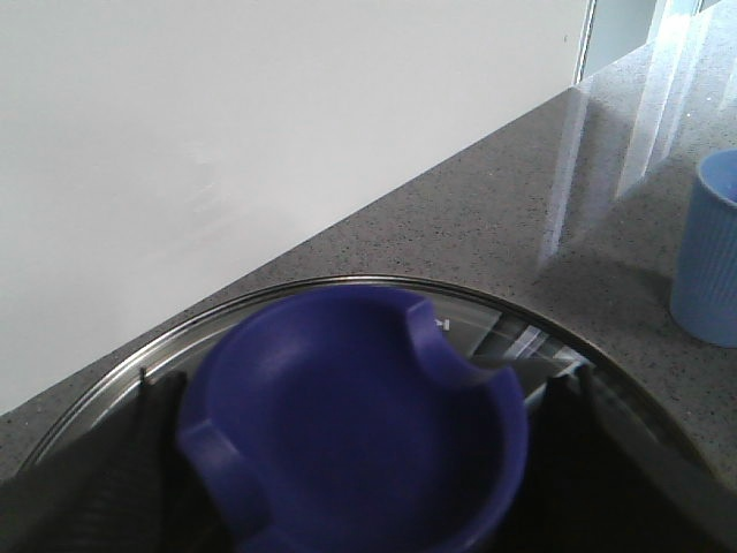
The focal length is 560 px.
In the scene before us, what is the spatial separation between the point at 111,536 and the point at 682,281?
359 mm

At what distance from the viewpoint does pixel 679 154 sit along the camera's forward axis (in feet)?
1.718

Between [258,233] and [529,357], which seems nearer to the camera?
[529,357]

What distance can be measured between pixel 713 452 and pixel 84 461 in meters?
0.317

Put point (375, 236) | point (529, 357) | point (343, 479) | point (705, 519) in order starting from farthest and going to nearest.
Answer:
1. point (375, 236)
2. point (529, 357)
3. point (343, 479)
4. point (705, 519)

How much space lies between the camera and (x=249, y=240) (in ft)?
1.435

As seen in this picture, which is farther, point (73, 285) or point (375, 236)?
point (375, 236)

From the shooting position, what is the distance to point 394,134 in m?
0.503

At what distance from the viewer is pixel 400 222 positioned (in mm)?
460

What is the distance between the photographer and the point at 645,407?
151 mm

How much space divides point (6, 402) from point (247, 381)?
317 millimetres

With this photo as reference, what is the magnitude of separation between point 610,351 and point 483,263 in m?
0.110

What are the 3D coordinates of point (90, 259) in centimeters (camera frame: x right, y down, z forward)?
(-17.2, 0.5, 35.0)

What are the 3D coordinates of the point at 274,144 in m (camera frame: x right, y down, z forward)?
(-0.069, -0.078, 0.413)

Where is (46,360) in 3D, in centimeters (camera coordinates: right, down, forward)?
(-20.1, 6.8, 35.5)

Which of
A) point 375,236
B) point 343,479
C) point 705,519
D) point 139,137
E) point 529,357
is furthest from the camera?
point 375,236

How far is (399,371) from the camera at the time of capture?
104 mm

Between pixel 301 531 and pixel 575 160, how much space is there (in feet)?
1.646

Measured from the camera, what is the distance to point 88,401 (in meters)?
0.172

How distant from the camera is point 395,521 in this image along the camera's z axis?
3.35 inches

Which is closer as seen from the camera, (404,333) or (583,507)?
(583,507)

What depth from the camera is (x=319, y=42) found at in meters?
0.400

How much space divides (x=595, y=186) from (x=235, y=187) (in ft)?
1.005
